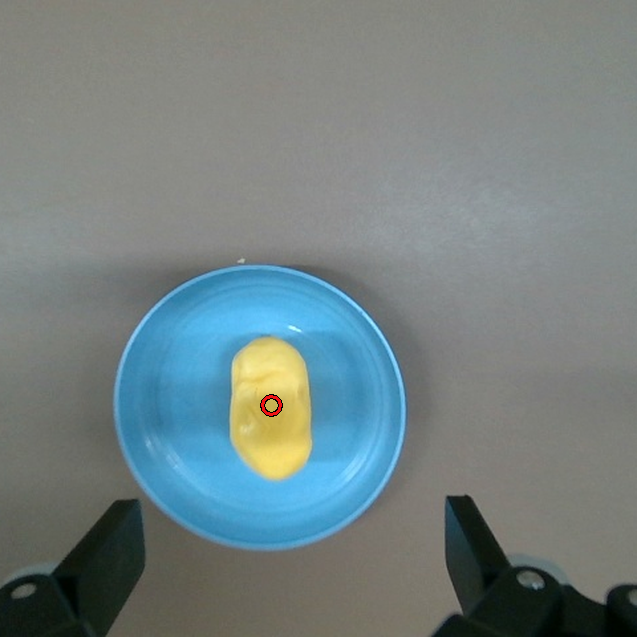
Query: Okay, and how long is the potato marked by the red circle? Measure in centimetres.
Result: 8.8 cm
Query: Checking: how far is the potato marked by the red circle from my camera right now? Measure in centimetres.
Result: 30.7 cm
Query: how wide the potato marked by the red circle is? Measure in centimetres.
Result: 4.9 cm
